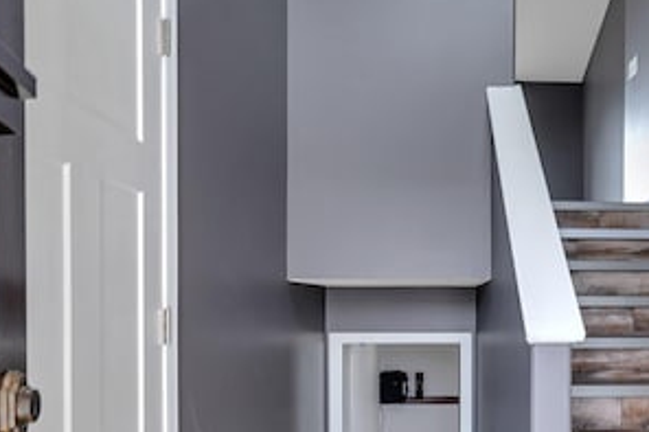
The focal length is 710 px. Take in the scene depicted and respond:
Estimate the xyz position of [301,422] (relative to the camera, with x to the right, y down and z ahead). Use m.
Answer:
(-0.11, 1.03, 3.51)

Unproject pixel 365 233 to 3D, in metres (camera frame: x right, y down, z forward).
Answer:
(0.20, 0.09, 3.37)

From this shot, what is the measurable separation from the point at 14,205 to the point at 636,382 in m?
2.34

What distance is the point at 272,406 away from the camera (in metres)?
2.89

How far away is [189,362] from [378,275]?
153 centimetres

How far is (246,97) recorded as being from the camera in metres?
2.77

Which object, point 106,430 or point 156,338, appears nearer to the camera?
point 106,430

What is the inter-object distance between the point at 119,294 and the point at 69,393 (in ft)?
0.96

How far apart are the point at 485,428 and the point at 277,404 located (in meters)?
0.97

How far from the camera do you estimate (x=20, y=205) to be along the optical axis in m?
1.19

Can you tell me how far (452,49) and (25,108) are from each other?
8.21 ft

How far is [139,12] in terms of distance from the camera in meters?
1.82

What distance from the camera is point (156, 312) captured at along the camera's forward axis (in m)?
1.79

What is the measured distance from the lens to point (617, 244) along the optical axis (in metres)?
3.52

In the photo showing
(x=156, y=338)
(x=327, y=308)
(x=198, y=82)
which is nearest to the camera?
(x=156, y=338)

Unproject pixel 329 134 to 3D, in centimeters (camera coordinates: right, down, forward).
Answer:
(4, -37, 345)

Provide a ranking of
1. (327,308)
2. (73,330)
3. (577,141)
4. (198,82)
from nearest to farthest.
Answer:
(73,330), (198,82), (327,308), (577,141)

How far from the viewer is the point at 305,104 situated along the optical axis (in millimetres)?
3479

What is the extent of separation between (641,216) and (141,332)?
118 inches

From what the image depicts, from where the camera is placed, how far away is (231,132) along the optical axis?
2.54 metres

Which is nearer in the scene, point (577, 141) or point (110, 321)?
point (110, 321)

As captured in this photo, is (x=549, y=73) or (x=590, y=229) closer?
(x=590, y=229)

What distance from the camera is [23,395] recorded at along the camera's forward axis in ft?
3.39
